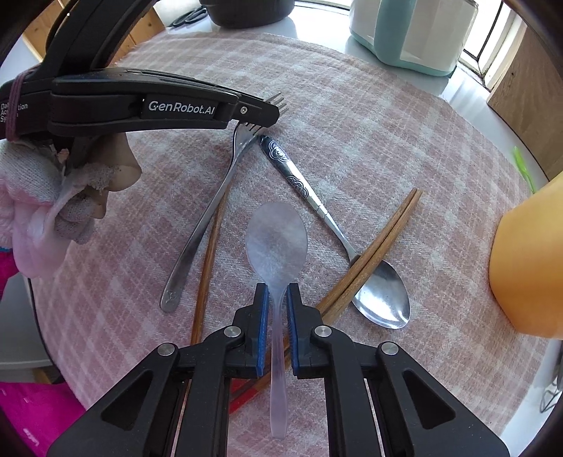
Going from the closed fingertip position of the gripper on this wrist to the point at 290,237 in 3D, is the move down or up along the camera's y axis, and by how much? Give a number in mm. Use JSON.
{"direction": "up", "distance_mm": 34}

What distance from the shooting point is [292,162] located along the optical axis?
0.496 ft

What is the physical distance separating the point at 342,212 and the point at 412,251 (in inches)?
2.26

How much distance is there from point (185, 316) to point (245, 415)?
0.272 ft

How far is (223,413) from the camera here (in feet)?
0.145

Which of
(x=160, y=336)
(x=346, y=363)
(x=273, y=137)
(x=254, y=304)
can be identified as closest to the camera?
(x=346, y=363)

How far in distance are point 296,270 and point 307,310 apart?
3.8cm

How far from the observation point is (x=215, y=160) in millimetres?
158

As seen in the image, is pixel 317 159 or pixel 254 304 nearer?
pixel 254 304

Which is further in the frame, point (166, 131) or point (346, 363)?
point (166, 131)

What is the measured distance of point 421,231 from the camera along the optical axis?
0.429ft

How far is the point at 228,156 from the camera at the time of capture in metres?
0.157

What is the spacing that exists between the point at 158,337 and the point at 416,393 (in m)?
0.159

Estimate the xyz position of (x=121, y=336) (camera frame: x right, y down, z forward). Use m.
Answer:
(-0.129, 0.085, 0.129)

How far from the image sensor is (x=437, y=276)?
0.399ft

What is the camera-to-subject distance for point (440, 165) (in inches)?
5.56

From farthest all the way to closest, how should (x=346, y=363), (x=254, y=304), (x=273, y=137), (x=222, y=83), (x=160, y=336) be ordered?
(x=222, y=83) > (x=273, y=137) > (x=160, y=336) > (x=254, y=304) > (x=346, y=363)

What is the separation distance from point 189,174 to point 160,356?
13.6 cm

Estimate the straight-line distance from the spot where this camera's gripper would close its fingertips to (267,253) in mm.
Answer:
26

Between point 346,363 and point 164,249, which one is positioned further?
point 164,249

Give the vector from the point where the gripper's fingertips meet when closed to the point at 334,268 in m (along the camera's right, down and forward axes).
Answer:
(0.034, -0.015, 0.002)

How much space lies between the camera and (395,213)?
13.5 centimetres

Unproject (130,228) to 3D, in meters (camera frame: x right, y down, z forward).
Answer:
(-0.123, -0.004, 0.151)

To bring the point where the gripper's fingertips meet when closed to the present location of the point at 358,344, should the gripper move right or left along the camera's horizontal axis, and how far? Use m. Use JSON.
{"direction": "right", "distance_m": 0.030}

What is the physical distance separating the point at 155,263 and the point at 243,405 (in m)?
0.119

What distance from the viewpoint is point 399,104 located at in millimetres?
160

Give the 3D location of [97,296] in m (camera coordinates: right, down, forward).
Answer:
(-0.163, 0.056, 0.140)
